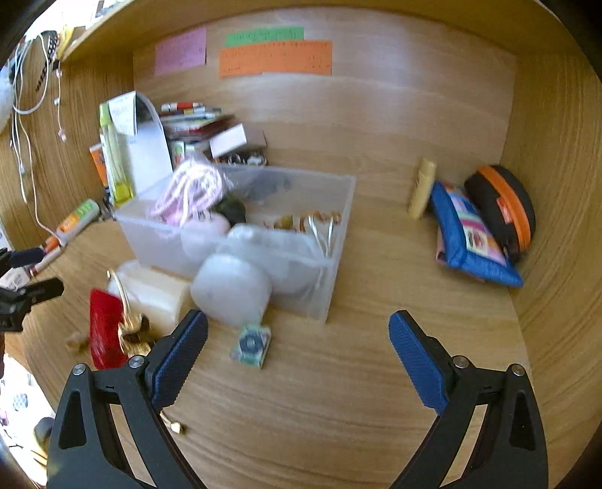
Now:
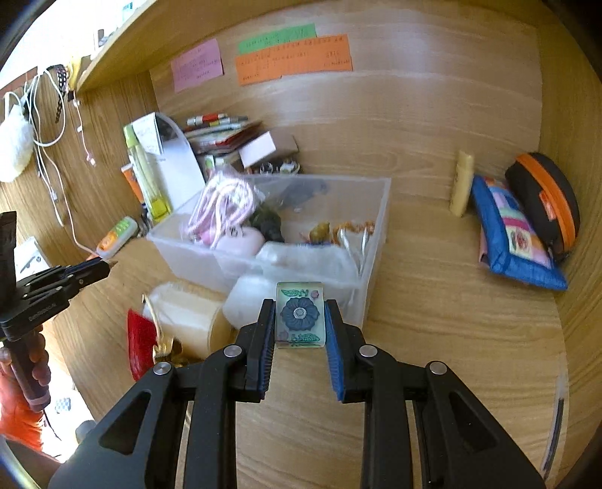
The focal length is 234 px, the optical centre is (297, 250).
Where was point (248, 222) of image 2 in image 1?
[215, 209]
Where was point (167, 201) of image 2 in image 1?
[131, 186]
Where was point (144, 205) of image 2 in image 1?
[107, 189]
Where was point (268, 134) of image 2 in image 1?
[241, 126]
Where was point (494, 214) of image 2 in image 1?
[452, 216]
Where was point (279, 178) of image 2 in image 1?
[247, 169]
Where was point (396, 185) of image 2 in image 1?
[359, 185]
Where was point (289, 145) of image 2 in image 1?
[258, 139]
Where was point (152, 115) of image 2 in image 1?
[133, 94]
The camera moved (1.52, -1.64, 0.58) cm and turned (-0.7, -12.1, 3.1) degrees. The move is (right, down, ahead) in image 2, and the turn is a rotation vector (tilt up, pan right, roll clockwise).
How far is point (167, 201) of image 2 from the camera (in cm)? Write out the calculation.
In image 1: (131, 186)
Lens distortion: too large to triangulate
Depth by eye ≈ 43.5 cm
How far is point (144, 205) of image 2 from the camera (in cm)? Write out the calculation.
In image 1: (107, 189)
Lens distortion: too large to triangulate
Depth by eye ≈ 45.6 cm
